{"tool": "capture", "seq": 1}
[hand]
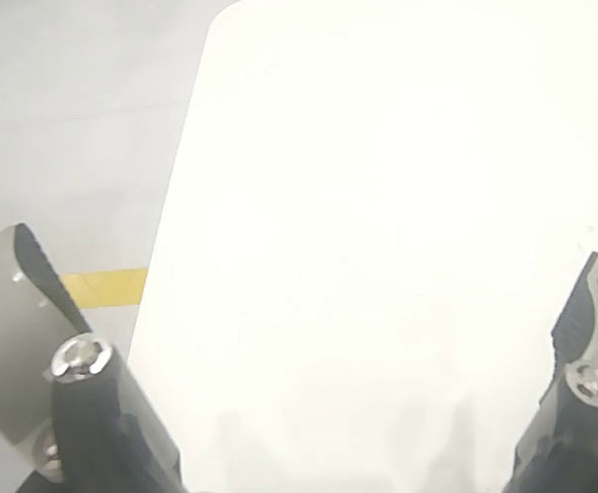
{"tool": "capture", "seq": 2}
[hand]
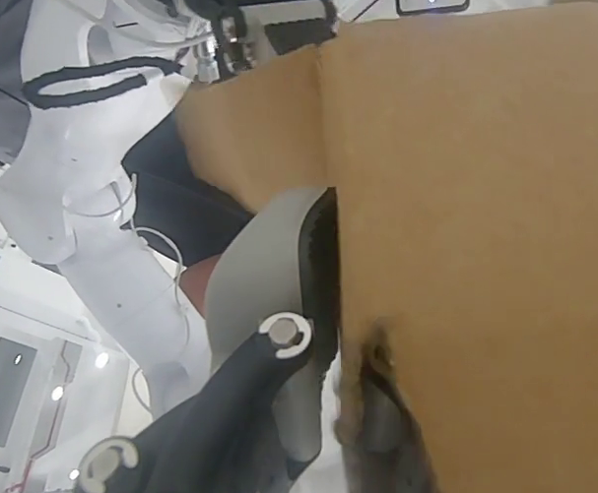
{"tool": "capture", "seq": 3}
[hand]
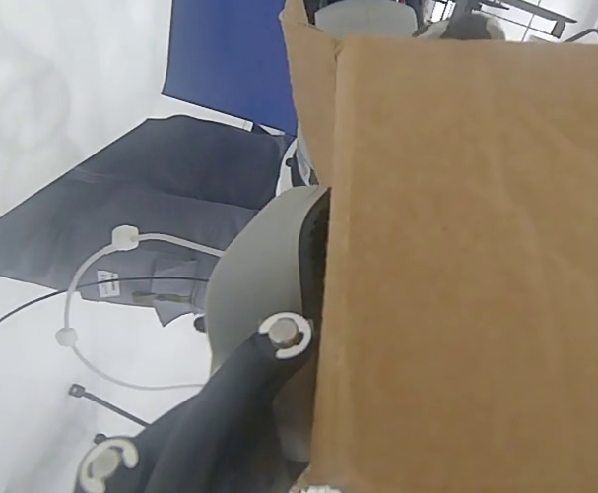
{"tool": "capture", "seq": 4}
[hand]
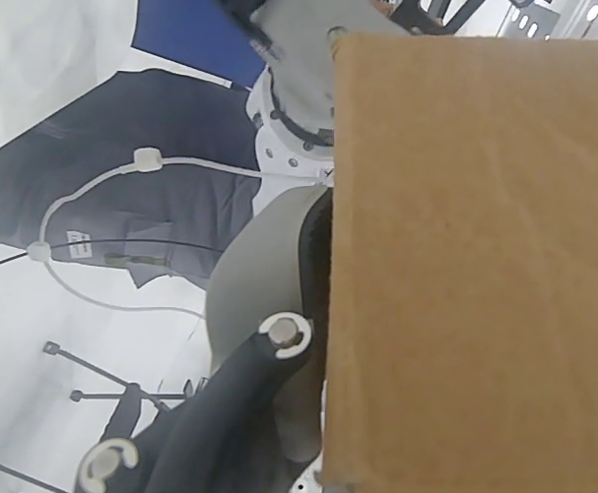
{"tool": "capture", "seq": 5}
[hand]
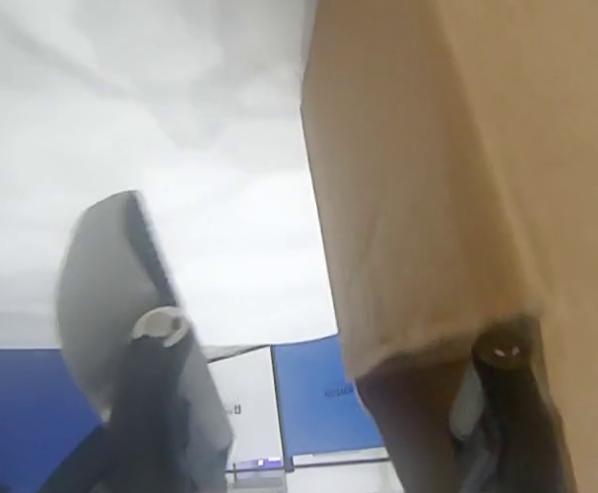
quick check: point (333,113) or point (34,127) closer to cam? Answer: point (333,113)
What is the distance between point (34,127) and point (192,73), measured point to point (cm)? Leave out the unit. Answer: 5.0
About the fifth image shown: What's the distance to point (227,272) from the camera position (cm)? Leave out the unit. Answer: 30.3
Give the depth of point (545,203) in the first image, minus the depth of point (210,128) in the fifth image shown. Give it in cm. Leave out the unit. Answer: 15.6
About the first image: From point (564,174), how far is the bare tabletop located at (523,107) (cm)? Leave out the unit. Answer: 7.6
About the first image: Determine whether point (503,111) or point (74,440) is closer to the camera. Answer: point (74,440)
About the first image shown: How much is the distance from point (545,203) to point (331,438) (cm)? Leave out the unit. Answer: 20.6
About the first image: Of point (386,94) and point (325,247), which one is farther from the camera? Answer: point (386,94)
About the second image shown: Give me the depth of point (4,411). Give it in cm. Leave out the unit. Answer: 537.1
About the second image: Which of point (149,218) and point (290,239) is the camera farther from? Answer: point (149,218)
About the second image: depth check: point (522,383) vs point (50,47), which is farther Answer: point (50,47)
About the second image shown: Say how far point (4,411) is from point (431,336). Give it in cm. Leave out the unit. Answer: 645.7
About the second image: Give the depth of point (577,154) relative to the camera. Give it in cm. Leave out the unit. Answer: 8.1
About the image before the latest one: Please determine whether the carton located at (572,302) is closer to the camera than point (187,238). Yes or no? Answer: yes
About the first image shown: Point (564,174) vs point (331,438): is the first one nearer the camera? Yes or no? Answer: no
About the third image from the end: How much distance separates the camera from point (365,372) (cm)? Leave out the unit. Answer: 6.7
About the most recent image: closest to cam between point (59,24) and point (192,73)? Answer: point (59,24)
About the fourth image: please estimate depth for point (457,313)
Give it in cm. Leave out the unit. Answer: 7.0
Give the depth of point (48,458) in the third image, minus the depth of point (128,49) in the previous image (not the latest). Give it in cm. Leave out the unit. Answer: 162.8
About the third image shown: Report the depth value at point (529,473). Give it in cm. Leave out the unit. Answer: 5.9
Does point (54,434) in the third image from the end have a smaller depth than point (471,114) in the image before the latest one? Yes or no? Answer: no
